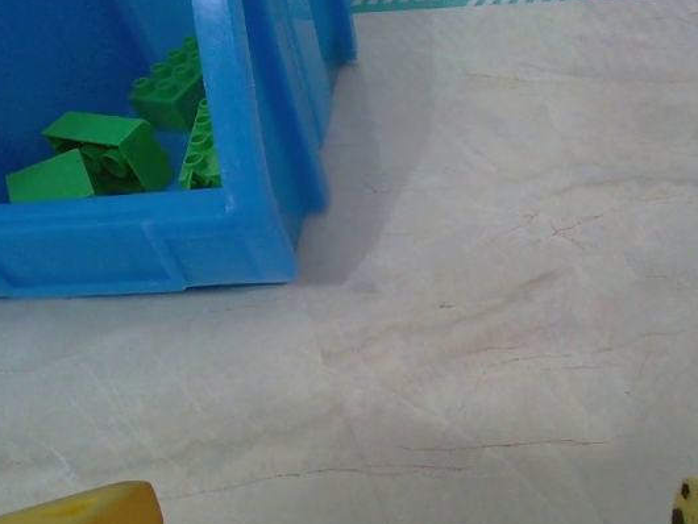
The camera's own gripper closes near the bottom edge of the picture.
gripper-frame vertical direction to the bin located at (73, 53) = up
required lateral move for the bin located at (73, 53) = left
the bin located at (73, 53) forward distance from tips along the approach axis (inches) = 9.1
